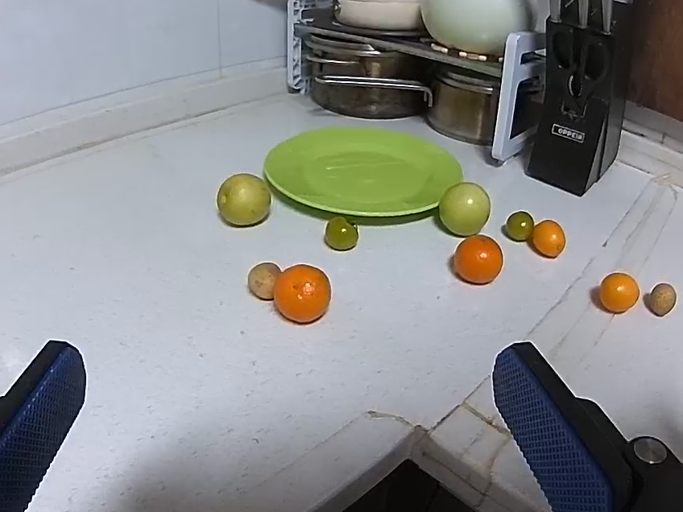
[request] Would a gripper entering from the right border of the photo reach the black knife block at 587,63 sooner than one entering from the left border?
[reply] yes
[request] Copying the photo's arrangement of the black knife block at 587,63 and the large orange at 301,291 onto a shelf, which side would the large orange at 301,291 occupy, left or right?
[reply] left
